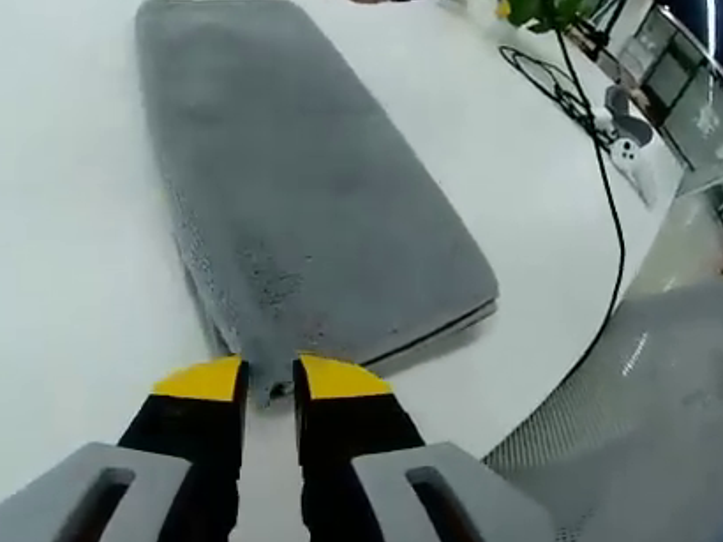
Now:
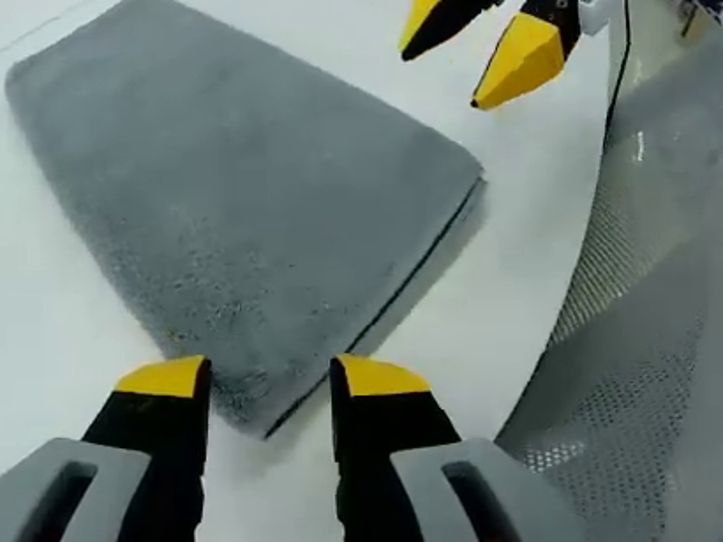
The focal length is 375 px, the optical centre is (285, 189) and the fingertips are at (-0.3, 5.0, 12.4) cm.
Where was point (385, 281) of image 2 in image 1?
[385, 338]
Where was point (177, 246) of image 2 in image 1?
[239, 225]
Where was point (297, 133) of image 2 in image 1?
[373, 190]
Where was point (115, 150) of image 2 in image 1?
[217, 124]
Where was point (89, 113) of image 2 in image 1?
[205, 79]
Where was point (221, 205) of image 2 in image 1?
[289, 215]
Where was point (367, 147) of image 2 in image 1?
[421, 230]
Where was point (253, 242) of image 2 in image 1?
[304, 254]
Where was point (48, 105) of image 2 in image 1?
[171, 52]
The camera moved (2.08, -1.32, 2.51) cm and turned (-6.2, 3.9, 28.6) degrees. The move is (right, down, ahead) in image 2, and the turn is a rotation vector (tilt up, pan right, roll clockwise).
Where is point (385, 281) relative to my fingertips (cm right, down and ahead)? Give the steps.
Match in image 1: (385, 338)
Lens distortion: too large to triangulate
Depth by eye ≈ 15.6 cm
Right of the camera ≈ 4.4 cm
Down from the camera ≈ 4.0 cm
From the fingertips = (right, down, depth) - fingertips = (4.4, 4.0, 15.6) - (-0.3, 5.0, 12.4) = (4.7, -1.0, 3.2) cm
Would the fingertips close on that exact spot? no
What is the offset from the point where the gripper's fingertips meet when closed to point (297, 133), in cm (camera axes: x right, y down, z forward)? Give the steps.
Match in image 1: (373, 190)
Lens distortion: small
Without the rotation = (373, 190) rotated by (6.2, -3.9, -28.6) degrees = (328, 115)
Disparity in x = 328 - 297 = 31 px
Pixels from centre = 328 - 285 = 43 px
Depth = (focal length * move right - pixels from centre * move ahead) / disparity = (375 * 2.08 - 43 * 2.51) / 31 = (780 - 107.93) / 31 = 672.07 / 31 = 21.7 cm
Right of the camera = (x - centre x) * depth / focal length = (297 - 285) * 21.7 / 375 = 0.7 cm
Down from the camera = (y - centre y) * depth / focal length = (133 - 189) * 21.7 / 375 = -3.2 cm
From the fingertips = (right, down, depth) - fingertips = (0.7, -3.2, 21.7) - (-0.3, 5.0, 12.4) = (1.0, -8.2, 9.3) cm
Would the fingertips close on that exact spot? no
